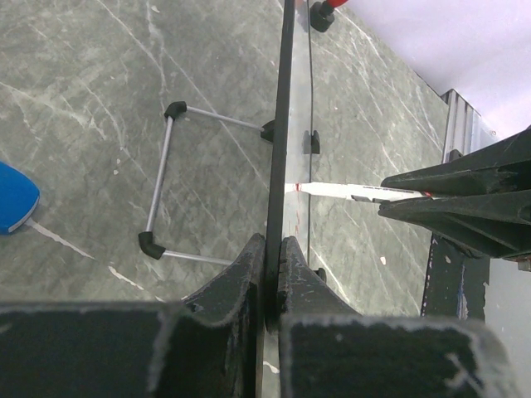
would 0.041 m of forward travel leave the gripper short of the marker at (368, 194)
Yes

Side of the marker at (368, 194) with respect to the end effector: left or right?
It's right for the marker at (368, 194).

